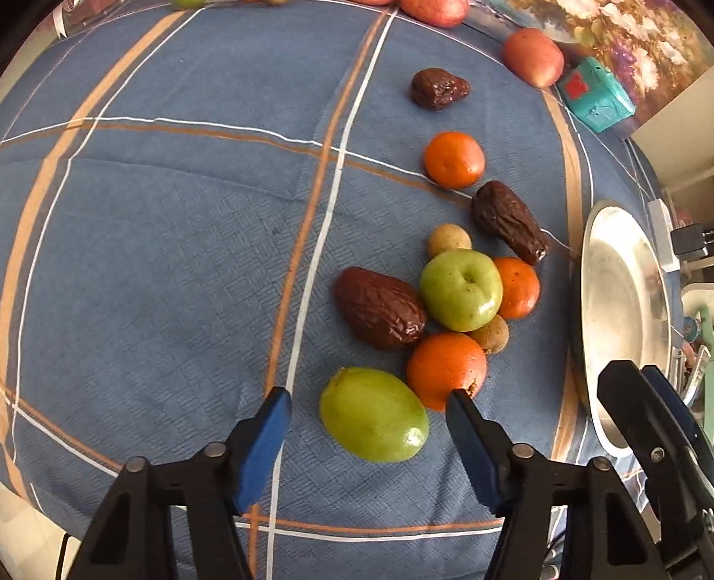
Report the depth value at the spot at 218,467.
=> 6.2 centimetres.
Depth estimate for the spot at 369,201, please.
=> 15.8 centimetres.
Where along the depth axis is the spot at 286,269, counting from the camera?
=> 14.1 centimetres.
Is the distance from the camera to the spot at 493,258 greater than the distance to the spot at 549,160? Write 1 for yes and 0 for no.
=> 0
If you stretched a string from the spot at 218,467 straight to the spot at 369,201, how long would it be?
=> 14.4 centimetres.
